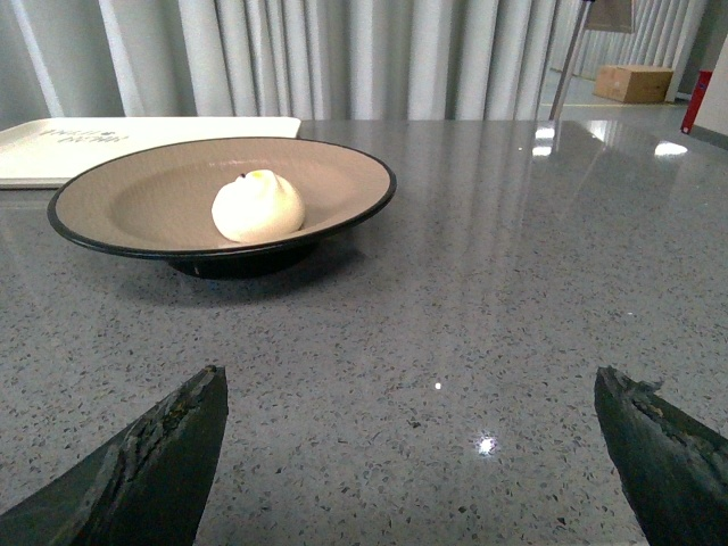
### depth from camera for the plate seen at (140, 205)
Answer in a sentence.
The scene depth at the plate seen at (140, 205) is 0.332 meters.

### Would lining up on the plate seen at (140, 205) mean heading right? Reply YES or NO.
NO

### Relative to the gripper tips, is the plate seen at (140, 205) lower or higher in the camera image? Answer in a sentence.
The plate seen at (140, 205) is higher in the camera image.

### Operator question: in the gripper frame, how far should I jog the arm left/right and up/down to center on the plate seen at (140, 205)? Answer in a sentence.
In the gripper frame, pointing the fingers straight at the plate seen at (140, 205) calls for a shift of 0.174 meters to the left and 0.050 meters down.

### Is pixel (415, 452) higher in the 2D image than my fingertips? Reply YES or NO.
NO.

